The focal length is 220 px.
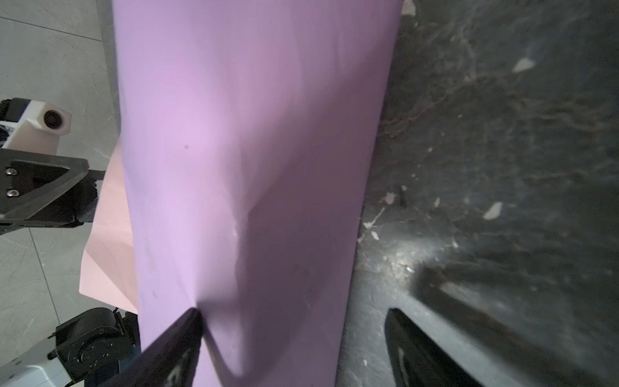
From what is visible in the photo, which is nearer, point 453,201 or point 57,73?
point 453,201

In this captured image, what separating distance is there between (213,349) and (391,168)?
107 millimetres

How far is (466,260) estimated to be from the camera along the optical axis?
0.286 ft

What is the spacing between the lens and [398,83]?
92 mm

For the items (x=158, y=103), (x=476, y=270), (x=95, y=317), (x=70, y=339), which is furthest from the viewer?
(x=95, y=317)

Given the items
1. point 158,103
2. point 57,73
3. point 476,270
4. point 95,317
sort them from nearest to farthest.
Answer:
1. point 158,103
2. point 476,270
3. point 95,317
4. point 57,73

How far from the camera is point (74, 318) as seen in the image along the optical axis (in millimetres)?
351

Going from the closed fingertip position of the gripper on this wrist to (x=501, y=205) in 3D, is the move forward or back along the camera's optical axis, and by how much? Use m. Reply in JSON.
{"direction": "back", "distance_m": 0.017}

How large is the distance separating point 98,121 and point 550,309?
0.760 m

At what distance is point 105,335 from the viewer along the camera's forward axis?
13.49 inches

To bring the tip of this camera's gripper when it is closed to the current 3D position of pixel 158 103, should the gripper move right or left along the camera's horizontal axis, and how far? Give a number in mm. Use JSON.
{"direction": "left", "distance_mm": 40}

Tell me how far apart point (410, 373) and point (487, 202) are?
0.065m

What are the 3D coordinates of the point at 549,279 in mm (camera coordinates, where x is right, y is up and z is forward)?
(85, -27, 72)

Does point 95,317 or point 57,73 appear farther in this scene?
point 57,73

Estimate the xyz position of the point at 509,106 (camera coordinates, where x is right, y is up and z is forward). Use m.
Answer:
(0.071, 0.027, 0.072)

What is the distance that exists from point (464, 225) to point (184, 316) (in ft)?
0.381

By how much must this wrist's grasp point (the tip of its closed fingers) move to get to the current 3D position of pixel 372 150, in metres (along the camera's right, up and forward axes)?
(0.038, 0.070, 0.010)

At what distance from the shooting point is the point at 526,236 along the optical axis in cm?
7.4

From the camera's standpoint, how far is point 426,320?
102 mm

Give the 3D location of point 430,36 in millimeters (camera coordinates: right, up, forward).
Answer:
(51, 56, 82)

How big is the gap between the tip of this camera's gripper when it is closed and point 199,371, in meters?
0.049

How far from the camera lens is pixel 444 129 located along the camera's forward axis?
0.085m

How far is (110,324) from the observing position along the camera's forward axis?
1.165ft

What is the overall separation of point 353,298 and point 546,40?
0.126 meters

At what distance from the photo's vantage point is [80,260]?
57.3cm

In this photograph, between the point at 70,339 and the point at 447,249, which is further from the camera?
the point at 70,339

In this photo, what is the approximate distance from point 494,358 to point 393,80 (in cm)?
11.4
